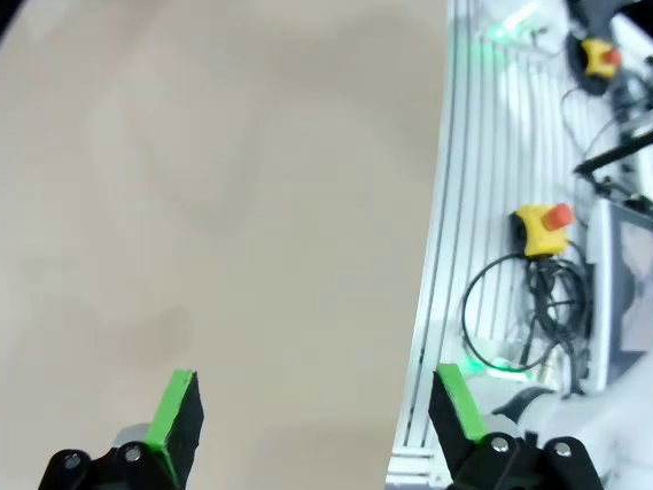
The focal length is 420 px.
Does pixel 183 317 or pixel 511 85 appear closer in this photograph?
pixel 183 317

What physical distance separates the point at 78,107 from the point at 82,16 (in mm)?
141

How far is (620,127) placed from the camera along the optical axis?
0.794m

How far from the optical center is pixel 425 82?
1.656 ft

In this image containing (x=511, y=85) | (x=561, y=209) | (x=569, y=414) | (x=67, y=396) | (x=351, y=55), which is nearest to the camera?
(x=67, y=396)

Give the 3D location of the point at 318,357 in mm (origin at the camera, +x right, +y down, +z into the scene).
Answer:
(-8, 115, 417)

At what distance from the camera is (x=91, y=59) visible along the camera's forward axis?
0.407 metres

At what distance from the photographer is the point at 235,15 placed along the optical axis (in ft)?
1.503

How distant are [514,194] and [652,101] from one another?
56.1 cm

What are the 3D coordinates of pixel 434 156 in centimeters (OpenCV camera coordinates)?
(13.1, -10.8, 48.8)

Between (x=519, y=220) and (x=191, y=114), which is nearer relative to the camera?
(x=191, y=114)

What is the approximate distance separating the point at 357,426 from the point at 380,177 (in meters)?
0.276

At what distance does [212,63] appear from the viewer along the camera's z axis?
44.1 centimetres

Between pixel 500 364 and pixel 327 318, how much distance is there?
0.336 metres

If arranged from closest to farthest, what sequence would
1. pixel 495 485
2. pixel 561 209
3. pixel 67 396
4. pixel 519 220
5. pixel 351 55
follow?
pixel 495 485 < pixel 67 396 < pixel 351 55 < pixel 561 209 < pixel 519 220

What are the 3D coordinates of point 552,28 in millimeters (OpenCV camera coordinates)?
(483, -467, 715)

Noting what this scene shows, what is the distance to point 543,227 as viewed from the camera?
1.993ft

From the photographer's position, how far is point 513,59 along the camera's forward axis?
29.25 inches

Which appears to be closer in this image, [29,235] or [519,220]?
[29,235]

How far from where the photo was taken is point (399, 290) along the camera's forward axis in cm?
44.9

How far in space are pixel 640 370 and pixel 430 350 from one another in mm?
322

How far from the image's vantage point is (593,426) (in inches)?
13.42

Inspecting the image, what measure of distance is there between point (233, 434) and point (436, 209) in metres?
0.442
